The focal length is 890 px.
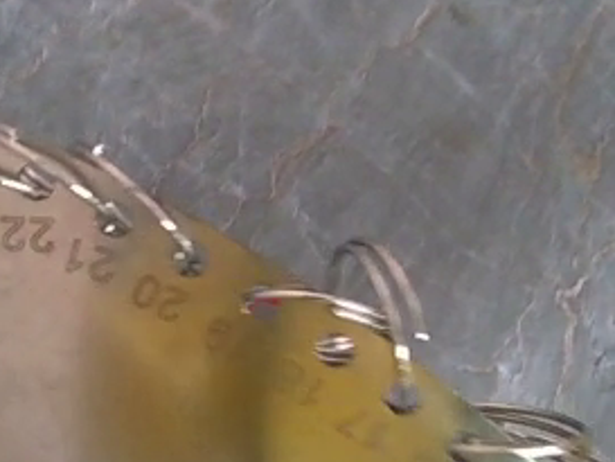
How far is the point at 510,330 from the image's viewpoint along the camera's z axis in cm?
25.8

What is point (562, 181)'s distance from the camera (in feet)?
0.94

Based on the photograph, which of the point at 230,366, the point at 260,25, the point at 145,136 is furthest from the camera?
the point at 260,25

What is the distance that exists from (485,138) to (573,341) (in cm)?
6.5

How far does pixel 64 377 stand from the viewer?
0.12m

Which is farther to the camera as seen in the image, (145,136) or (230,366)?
(145,136)

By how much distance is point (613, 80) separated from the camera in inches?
12.37

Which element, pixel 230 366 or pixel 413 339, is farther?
pixel 413 339

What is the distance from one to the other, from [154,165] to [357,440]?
0.369 ft

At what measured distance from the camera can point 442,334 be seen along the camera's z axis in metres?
0.24

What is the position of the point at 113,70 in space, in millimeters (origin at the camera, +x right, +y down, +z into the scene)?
(-47, -39, 214)

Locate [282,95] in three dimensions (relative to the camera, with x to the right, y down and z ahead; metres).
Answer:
(-0.007, -0.036, 0.239)

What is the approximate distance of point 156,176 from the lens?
0.695 ft

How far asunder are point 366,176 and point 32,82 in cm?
9.3

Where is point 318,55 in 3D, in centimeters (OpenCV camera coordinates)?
(0.2, -4.8, 25.0)

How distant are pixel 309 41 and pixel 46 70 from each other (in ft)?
0.26

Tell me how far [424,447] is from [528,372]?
147mm

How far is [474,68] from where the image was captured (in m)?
0.28

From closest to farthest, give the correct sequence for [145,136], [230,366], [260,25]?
[230,366], [145,136], [260,25]

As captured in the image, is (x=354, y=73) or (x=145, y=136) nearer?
(x=145, y=136)

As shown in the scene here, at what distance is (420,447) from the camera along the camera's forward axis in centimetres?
11.8

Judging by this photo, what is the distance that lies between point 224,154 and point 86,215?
0.11 m

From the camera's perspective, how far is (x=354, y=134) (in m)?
0.25
